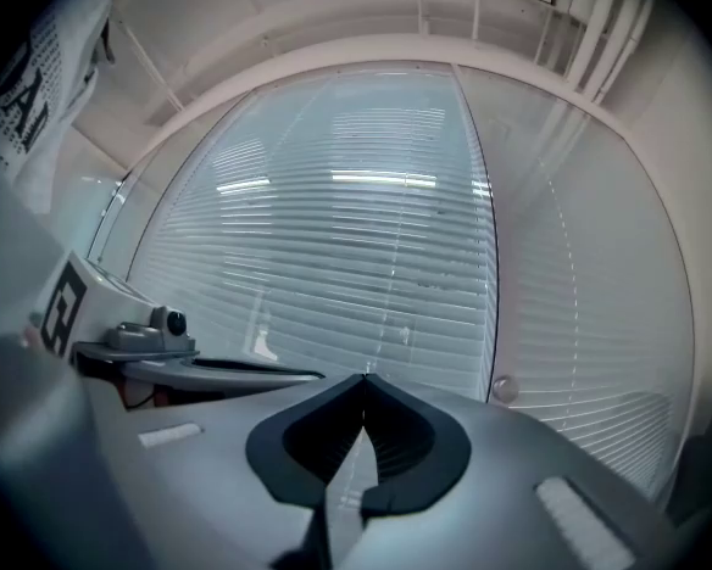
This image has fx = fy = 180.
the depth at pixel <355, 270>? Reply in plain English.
Roughly 28.6 cm from the viewpoint.

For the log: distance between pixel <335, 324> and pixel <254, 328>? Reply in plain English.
Roughly 14.7 cm.

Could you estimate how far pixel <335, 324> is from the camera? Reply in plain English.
About 26.9 cm from the camera.

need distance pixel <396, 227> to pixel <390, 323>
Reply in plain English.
Estimated: 15.7 cm.

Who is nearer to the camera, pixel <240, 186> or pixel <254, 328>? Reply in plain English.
Pixel <254, 328> is nearer the lens.

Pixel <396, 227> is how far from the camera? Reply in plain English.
It's 29.4 cm away.

